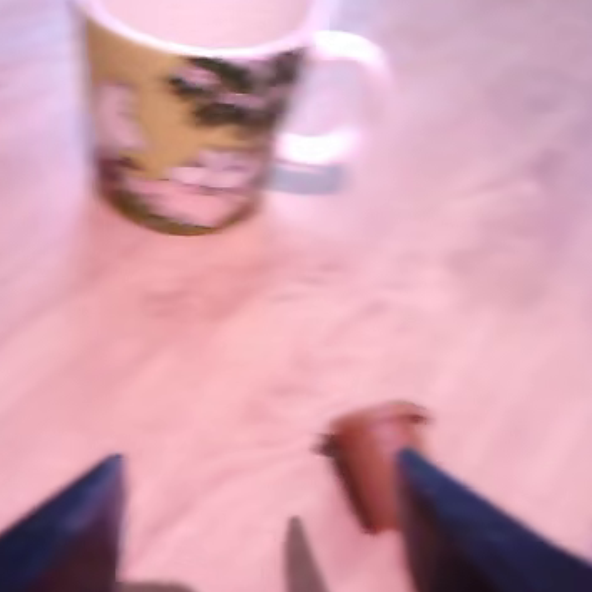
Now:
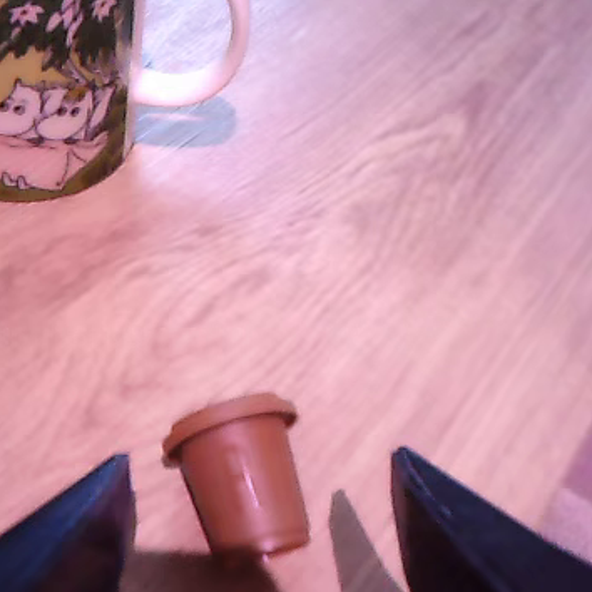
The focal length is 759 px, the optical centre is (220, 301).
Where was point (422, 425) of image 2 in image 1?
[507, 434]
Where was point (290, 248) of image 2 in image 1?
[399, 285]
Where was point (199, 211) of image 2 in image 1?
[324, 250]
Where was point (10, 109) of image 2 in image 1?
[195, 165]
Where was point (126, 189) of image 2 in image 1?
[261, 228]
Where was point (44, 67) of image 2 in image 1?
[229, 135]
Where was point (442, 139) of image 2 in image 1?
[519, 199]
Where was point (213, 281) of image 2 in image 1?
[339, 309]
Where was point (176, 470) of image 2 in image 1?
[324, 458]
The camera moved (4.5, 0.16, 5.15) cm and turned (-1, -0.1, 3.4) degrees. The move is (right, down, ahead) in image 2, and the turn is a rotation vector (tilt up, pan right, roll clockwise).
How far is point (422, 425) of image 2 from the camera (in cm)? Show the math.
In image 1: (507, 434)
Lens distortion: small
Without the rotation = (507, 434) rotated by (1, 0.1, -3.4) degrees = (515, 403)
Parallax in x = 515 - 422 = 93 px
Pixels from centre = 515 - 220 = 295 px
Depth = (focal length × move right - pixels from centre × move ahead) / parallax = (759 × 4.5 - 295 × 5.15) / 93 = (3415.5 - 1519.25) / 93 = 1896.25 / 93 = 20.4 cm
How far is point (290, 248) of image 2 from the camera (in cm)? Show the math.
In image 1: (399, 285)
Lens distortion: small
Without the rotation = (399, 285) rotated by (1, 0.1, -3.4) degrees = (399, 261)
Parallax in x = 399 - 290 = 109 px
Pixels from centre = 399 - 220 = 179 px
Depth = (focal length × move right - pixels from centre × move ahead) / parallax = (759 × 4.5 - 179 × 5.15) / 109 = (3415.5 - 921.85) / 109 = 2493.65 / 109 = 22.9 cm
